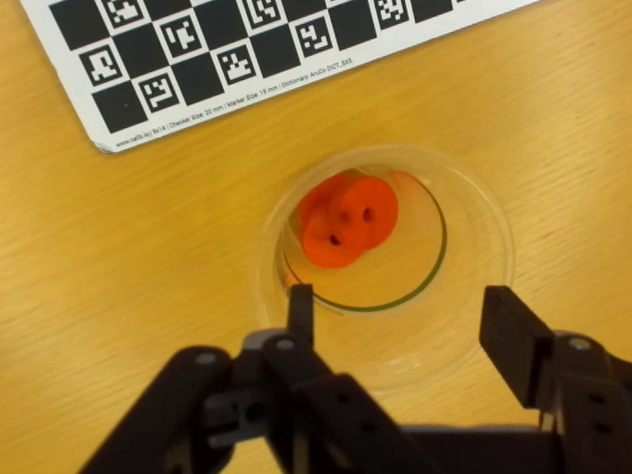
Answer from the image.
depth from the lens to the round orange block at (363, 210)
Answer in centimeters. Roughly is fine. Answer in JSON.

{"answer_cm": 26}

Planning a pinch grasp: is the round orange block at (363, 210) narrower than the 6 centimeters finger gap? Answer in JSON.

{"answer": true}

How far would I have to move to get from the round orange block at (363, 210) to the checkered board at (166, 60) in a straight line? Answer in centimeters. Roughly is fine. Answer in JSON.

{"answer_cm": 12}

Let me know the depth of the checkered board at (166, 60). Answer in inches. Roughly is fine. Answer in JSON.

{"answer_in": 9}

